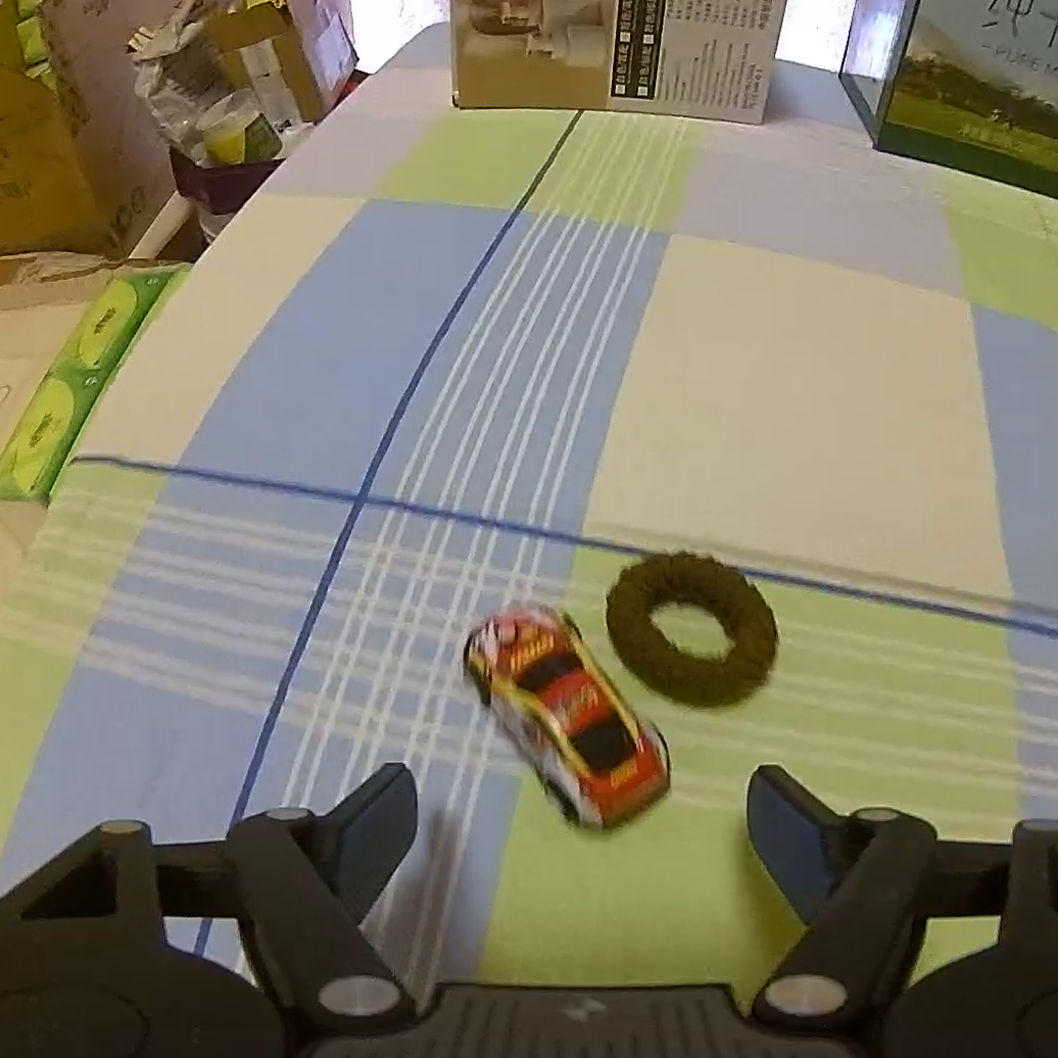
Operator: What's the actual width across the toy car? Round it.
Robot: 3 cm
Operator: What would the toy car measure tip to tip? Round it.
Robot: 6 cm
